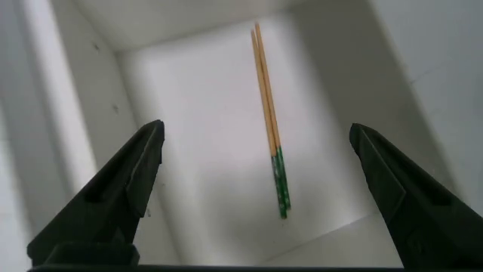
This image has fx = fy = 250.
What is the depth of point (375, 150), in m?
0.10
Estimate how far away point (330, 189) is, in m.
0.30
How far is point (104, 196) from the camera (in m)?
0.08
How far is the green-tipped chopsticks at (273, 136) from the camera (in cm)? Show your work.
Real size ~ 24.7 cm
Edges: (255, 24), (286, 217)
Size in pixels = sqrt((286 - 255)**2 + (217 - 24)**2) = 195 px
Depth = focal length * real size / size in pixels = 250 * 24.7 / 195 = 31.7 cm
